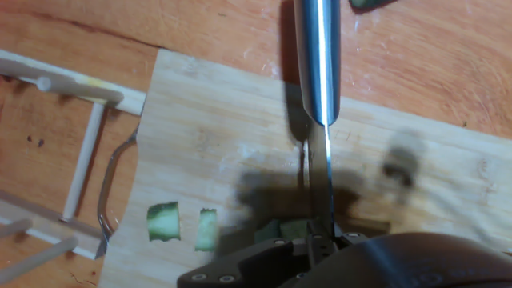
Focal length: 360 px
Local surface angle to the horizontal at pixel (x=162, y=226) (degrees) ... 1 deg
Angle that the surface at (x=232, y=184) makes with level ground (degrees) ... 0 deg
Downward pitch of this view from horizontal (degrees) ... 86 deg
